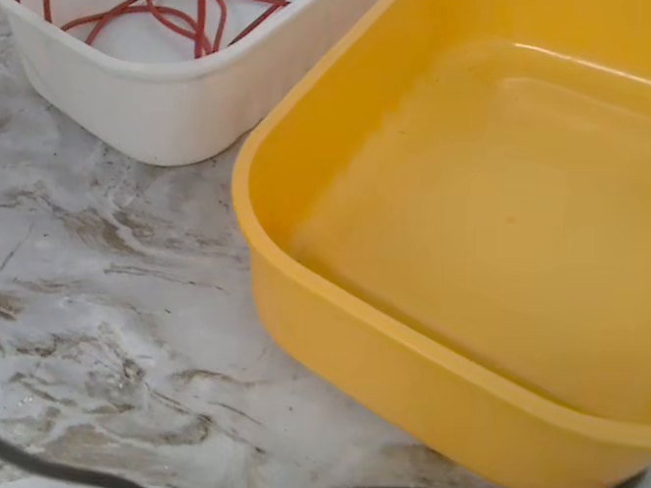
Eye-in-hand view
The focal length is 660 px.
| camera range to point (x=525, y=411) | 20 cm |
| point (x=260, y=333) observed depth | 28 cm |
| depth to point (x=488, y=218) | 33 cm |
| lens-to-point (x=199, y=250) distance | 31 cm |
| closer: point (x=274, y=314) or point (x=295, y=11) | Point (x=274, y=314) |
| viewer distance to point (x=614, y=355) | 29 cm |
